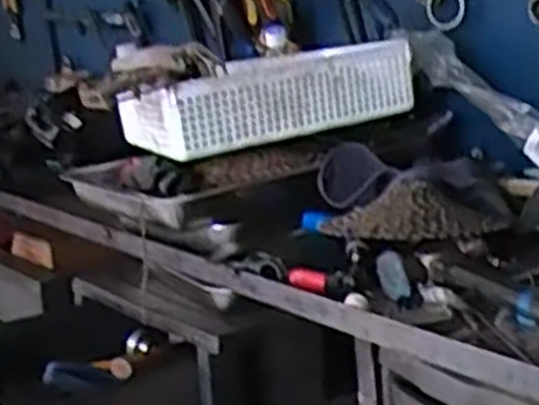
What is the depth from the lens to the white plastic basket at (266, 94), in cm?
112.0
